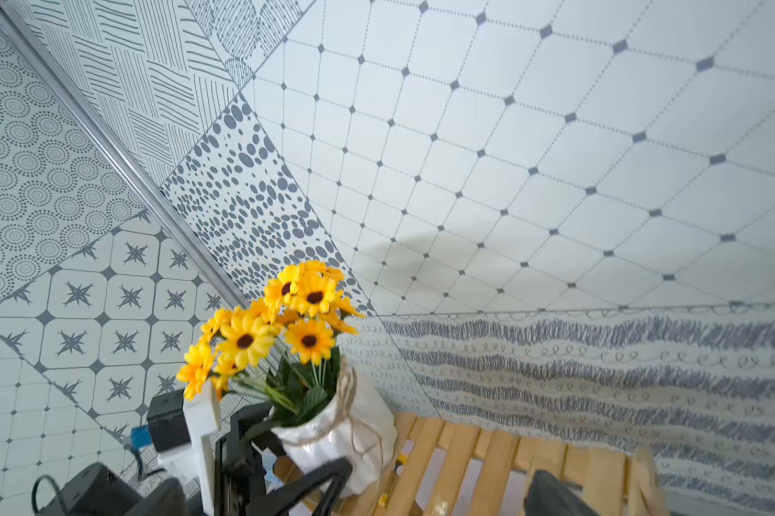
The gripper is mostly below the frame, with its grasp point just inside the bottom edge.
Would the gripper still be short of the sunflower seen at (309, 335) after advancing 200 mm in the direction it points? No.
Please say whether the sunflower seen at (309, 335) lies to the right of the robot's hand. No.
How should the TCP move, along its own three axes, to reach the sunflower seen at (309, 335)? Left: 33 mm, down: 56 mm, forward: 157 mm.
